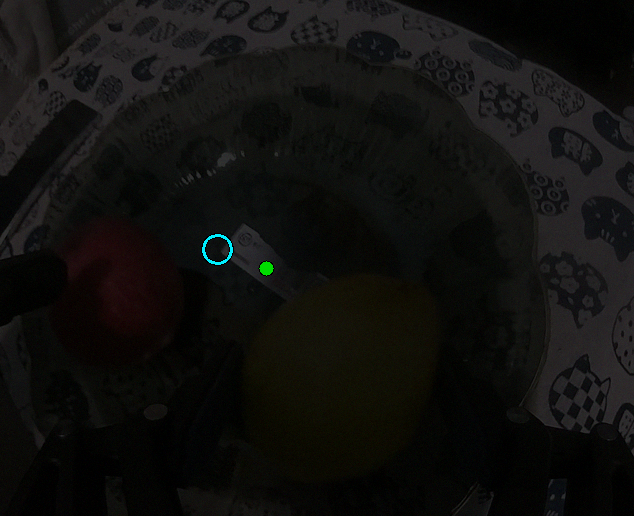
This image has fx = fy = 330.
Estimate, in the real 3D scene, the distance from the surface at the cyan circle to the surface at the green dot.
In the real scene, the surface at the cyan circle and the surface at the green dot are separated by 0.032 metres, point to point.

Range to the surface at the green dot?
Measured from the camera, the surface at the green dot is 0.169 metres away.

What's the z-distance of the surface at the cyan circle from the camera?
Along the camera's viewing axis, the surface at the cyan circle is 0.178 metres out.

